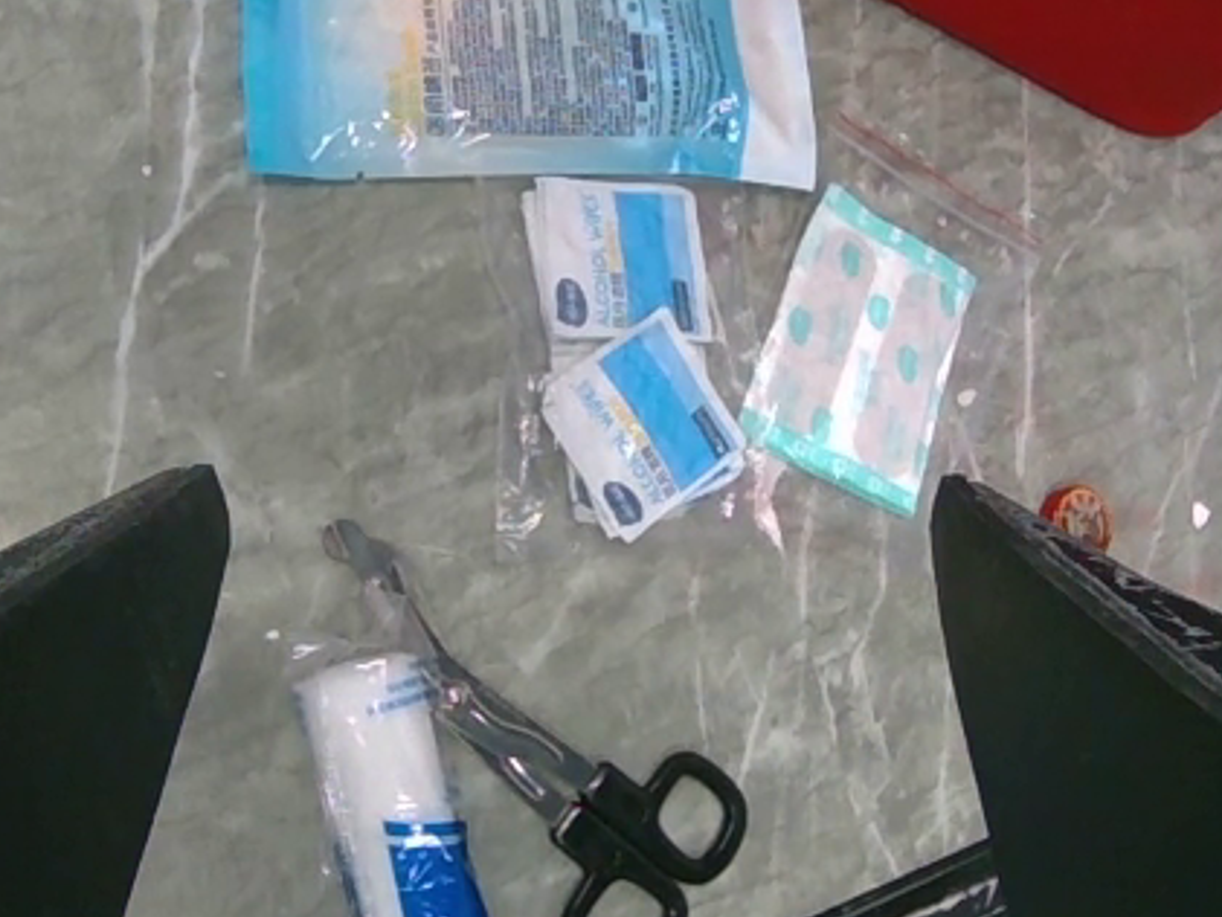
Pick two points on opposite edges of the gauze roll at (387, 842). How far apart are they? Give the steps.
Actual size ≈ 3.0 cm
Endpoints: (334, 857), (460, 824)
Apparent size = sqrt((460 - 334)^2 + (857 - 824)^2) = 130 px
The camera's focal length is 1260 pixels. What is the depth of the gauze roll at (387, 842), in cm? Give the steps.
Depth = focal length * actual size / apparent size = 1260 * 3.0 / 130 = 29.1 cm
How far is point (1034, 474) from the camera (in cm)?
42.3
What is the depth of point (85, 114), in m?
0.327
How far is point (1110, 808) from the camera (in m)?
0.095
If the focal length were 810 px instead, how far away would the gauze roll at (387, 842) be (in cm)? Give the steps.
Depth = focal length * actual size / apparent size = 810 * 3.0 / 130 = 18.7 cm
